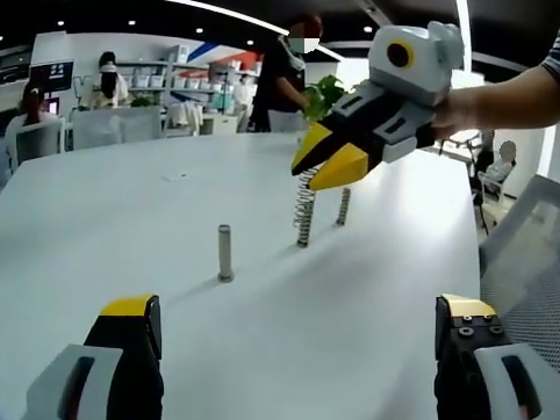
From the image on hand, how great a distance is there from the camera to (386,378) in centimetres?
13.9

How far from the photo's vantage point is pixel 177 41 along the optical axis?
12.323 feet

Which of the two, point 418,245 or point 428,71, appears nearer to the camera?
point 428,71

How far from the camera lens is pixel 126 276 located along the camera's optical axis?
212mm

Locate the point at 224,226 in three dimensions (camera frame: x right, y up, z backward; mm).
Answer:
(-49, -15, -217)

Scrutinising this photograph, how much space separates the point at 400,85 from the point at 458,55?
0.212 ft

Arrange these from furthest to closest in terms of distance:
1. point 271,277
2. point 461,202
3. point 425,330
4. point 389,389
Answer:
1. point 461,202
2. point 271,277
3. point 425,330
4. point 389,389

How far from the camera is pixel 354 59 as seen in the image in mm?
4088

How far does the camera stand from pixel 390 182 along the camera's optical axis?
0.664m

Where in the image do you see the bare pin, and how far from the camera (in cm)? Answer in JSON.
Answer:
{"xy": [225, 253], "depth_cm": 22.3}

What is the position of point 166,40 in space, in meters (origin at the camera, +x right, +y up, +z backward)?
(-2.289, 3.288, -3.604)

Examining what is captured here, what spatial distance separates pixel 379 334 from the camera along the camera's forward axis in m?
0.182

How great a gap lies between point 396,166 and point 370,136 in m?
0.851

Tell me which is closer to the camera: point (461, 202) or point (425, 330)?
point (425, 330)

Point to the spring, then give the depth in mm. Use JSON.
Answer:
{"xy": [304, 211], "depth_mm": 290}

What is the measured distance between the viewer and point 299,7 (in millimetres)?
2872

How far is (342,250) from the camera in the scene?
1.021ft

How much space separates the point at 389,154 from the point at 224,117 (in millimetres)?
3329

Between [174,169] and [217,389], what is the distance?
22.06 inches
